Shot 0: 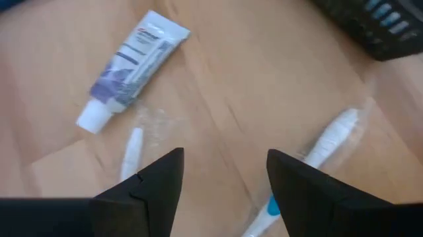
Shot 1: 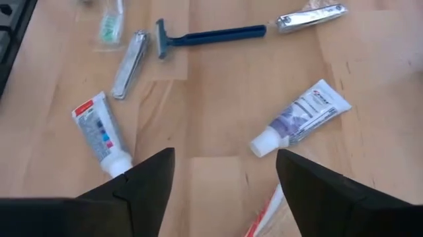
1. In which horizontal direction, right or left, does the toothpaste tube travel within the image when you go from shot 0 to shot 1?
Right.
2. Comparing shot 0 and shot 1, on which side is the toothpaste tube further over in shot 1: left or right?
Right.
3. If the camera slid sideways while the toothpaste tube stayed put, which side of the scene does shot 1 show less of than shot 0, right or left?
Right.
